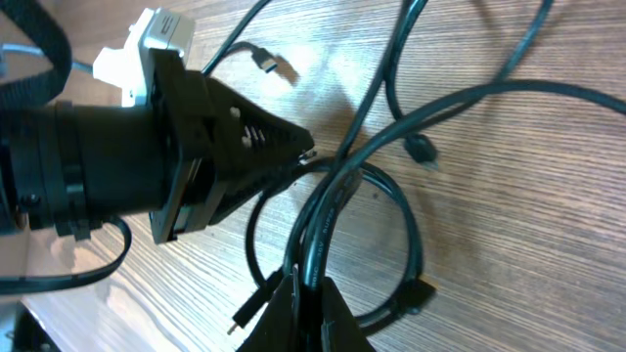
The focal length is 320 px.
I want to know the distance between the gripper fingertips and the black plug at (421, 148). 15.6 centimetres
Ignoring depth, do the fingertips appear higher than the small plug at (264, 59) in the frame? no
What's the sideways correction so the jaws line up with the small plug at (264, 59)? 4.5 centimetres to the left
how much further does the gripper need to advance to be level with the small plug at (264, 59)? 24.9 centimetres
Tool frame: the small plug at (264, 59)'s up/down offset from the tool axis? 4.7 centimetres up
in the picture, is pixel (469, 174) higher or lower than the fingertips higher
